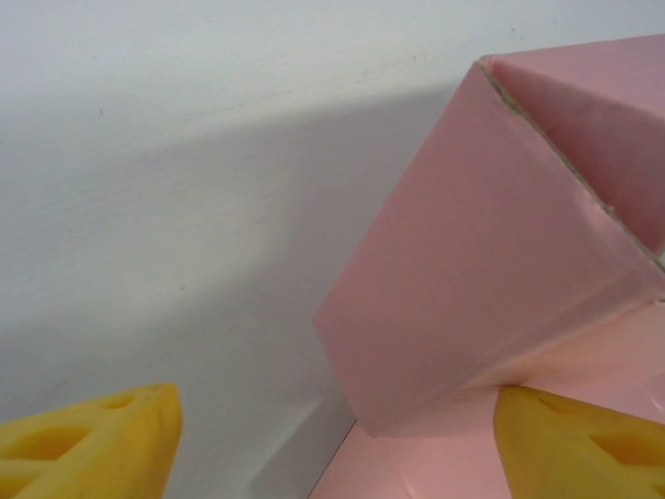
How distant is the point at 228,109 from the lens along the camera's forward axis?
0.684ft

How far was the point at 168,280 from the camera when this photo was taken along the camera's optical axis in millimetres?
164

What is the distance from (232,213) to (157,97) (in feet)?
0.237

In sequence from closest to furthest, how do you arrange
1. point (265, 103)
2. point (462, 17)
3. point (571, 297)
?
point (571, 297) < point (265, 103) < point (462, 17)

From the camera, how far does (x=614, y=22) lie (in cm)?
36.1

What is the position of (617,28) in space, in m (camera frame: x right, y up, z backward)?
(0.248, 0.192, -0.358)

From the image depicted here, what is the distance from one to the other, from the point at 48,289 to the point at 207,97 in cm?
11.5

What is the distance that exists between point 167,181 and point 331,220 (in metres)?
0.076

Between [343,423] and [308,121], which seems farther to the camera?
[308,121]

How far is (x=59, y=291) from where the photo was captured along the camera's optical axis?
15.2 centimetres

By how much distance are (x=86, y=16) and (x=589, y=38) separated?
1.191 feet

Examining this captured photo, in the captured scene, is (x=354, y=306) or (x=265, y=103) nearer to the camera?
(x=354, y=306)

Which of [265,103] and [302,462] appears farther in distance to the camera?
[265,103]

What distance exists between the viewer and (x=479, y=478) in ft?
0.530

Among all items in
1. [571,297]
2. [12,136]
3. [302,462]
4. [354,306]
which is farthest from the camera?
[12,136]

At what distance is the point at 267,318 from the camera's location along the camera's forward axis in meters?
0.168

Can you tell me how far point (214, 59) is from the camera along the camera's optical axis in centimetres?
22.0

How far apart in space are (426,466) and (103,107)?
0.208 meters

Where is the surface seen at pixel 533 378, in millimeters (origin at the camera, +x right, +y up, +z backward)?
(43, -28, -89)

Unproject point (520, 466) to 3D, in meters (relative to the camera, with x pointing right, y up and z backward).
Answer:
(0.037, -0.043, -0.081)

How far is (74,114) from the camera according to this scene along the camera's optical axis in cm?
18.5

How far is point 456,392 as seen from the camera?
0.296 feet

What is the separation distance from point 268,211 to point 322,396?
0.084 meters
